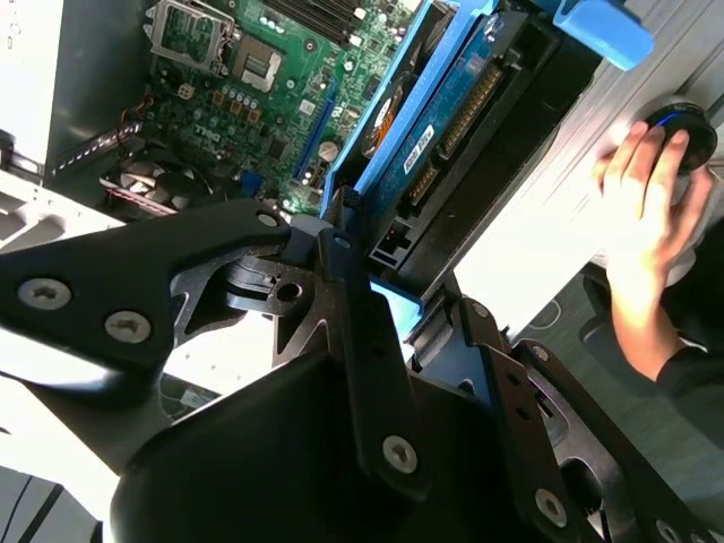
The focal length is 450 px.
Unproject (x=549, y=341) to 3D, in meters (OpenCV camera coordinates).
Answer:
(0.691, 0.263, 1.630)

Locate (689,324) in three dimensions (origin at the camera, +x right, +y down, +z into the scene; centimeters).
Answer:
(57.0, 9.5, 76.7)

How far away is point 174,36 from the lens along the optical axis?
39.3 cm

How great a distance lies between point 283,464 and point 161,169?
1.247 ft

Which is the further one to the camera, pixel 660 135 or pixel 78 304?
pixel 660 135

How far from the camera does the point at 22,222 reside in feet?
1.72

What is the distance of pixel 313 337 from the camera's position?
96mm

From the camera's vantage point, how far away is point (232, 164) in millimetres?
467

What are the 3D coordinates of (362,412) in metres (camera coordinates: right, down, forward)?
(0.000, 0.022, 0.069)

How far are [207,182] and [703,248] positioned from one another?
2.443 feet

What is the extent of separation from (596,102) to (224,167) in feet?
1.24

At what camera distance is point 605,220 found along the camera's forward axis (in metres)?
0.47

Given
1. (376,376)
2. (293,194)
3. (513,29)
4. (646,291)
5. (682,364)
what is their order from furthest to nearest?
(682,364)
(646,291)
(293,194)
(513,29)
(376,376)

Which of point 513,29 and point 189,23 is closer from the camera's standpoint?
point 513,29

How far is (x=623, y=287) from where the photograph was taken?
53.0 centimetres

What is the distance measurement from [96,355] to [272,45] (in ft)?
1.34

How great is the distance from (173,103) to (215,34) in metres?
0.08

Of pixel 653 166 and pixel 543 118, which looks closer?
pixel 543 118

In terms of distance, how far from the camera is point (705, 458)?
192.4cm

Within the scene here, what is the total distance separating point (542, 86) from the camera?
0.357 feet

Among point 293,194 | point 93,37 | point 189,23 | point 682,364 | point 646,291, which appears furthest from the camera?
point 682,364

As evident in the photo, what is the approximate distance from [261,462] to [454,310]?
81 mm

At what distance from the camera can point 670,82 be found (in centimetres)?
41.9
